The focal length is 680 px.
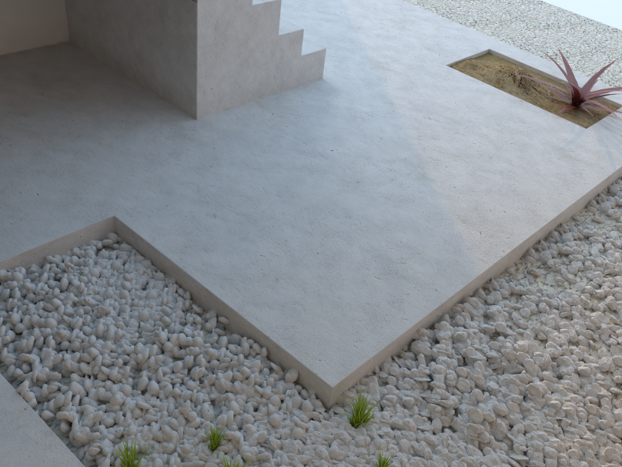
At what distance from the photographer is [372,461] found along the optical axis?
6.68ft

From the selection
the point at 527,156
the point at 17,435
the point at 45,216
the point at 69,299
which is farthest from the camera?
the point at 527,156

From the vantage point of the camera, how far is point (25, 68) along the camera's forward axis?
372 centimetres

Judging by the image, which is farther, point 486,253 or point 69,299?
point 486,253

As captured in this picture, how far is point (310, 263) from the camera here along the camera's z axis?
8.73 feet

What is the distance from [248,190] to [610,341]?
5.36 ft

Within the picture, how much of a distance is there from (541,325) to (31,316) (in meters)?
1.91

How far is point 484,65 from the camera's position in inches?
178

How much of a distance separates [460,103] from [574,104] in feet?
2.59

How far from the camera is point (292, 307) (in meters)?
2.45

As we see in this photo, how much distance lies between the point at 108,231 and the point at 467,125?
2.06 m

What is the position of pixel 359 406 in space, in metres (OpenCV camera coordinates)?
(0.15, 0.55, 2.12)

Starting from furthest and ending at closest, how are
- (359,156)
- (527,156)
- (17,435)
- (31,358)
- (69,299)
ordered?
(527,156) > (359,156) > (69,299) > (31,358) > (17,435)

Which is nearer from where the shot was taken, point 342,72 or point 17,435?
point 17,435

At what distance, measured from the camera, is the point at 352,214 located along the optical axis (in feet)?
9.74

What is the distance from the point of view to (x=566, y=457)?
2126 millimetres

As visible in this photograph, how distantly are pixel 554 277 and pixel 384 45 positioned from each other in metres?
2.29

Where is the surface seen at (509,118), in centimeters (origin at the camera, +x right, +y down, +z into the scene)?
(115, -67, 395)

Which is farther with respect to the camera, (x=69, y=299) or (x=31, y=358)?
(x=69, y=299)

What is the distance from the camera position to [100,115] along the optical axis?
3407 millimetres

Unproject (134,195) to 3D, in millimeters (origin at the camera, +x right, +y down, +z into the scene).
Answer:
(-740, -157, 2899)

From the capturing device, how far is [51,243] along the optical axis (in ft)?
8.56

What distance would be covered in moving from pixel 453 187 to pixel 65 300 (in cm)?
181
